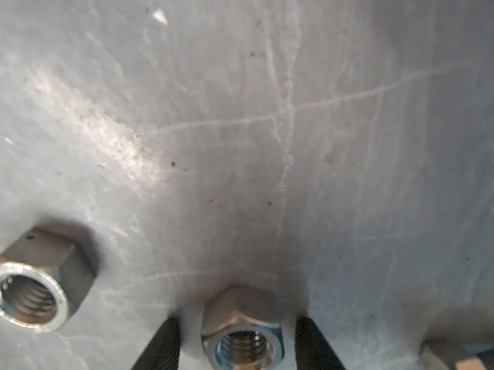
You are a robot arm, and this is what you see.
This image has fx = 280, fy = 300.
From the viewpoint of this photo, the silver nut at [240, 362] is 88 millimeters away.
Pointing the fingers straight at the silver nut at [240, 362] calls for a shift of 2 millimeters to the right and 2 millimeters down.
